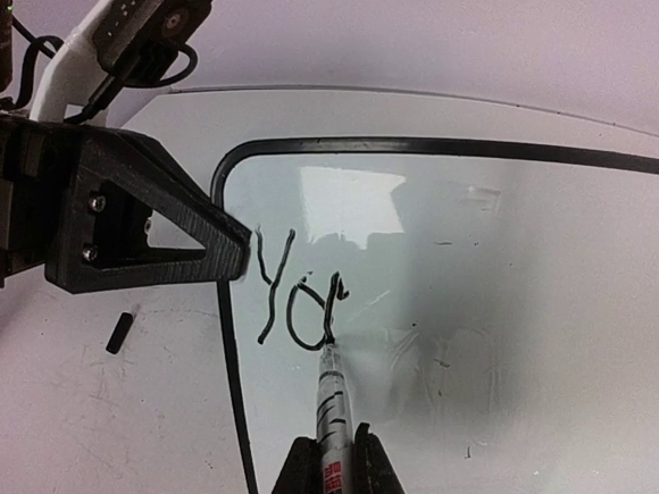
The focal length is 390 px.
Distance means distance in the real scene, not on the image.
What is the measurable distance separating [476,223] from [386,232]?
3.1 cm

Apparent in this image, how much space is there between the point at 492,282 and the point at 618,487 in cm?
15.6

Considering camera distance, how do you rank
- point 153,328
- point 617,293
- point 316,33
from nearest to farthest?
1. point 617,293
2. point 153,328
3. point 316,33

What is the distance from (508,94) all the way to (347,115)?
0.249 meters

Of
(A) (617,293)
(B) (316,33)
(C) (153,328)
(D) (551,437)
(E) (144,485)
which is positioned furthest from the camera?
(B) (316,33)

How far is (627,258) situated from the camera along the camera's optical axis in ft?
0.386

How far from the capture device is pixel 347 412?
0.104 m

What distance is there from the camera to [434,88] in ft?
1.870

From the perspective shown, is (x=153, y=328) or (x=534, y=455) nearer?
(x=534, y=455)

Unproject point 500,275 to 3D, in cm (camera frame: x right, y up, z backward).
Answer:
(6.1, -1.0, -13.0)

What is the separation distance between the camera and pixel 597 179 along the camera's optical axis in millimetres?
113

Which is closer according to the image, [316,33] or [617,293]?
[617,293]

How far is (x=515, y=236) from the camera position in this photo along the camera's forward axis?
125 mm

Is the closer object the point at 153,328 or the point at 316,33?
the point at 153,328

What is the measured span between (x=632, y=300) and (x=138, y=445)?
0.338 metres

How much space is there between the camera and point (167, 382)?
0.978ft

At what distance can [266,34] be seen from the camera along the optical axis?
608 millimetres

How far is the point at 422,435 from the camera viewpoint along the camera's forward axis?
0.507 feet

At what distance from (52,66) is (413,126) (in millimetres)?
436

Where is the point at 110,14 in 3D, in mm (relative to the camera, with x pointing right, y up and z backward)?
(-87, 93, -120)

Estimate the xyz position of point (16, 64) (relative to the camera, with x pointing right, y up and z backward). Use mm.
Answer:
(-508, 301, -447)

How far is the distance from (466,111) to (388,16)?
18.6cm

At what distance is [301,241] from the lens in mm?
140
